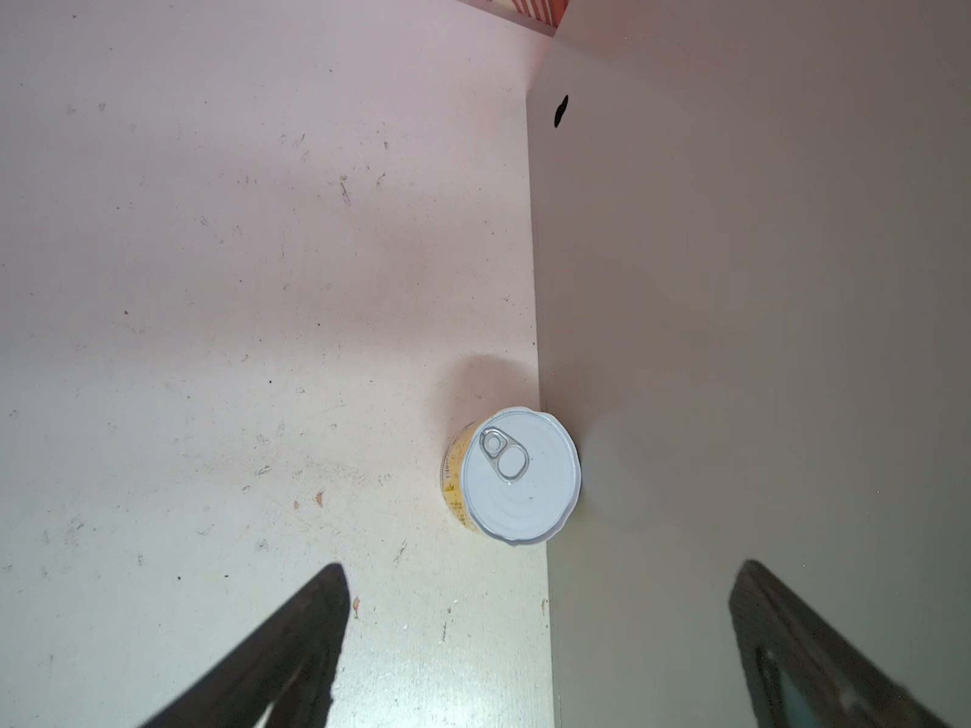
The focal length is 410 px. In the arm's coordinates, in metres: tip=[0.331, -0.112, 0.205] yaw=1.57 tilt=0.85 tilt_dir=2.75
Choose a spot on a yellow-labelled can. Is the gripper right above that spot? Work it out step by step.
Yellow-labelled can: pixel (521, 474)
Where the gripper would land: (414, 529)
Error right in the picture ≈ 0.049 m
Error up in the picture ≈ 0.030 m
Picture right, in the arm's axes = (cos(yaw), sin(yaw)) = (cos(1.57), sin(1.57)) = (0.001, 1.000)
Picture up, in the arm's axes = (-sin(yaw), cos(yaw)) = (-1.000, 0.001)
Move = error right * picture right + error up * picture up = 0.049 * (0.001, 1.000) + 0.030 * (-1.000, 0.001) = (-0.030, 0.049) m
Target = tip + move = (0.331, -0.112) + (-0.030, 0.049) = (0.301, -0.063) m
Length of the move = sqrt((-0.030)^2 + 0.049^2) = 0.057 m
Lined up (within 0.02 m)? 0.057 >= 0.02, so no
